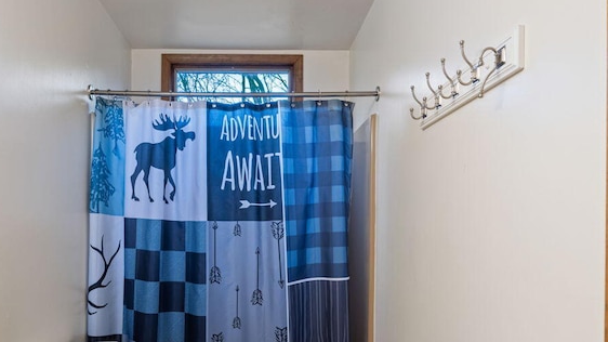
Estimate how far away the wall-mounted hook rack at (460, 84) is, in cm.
135.6
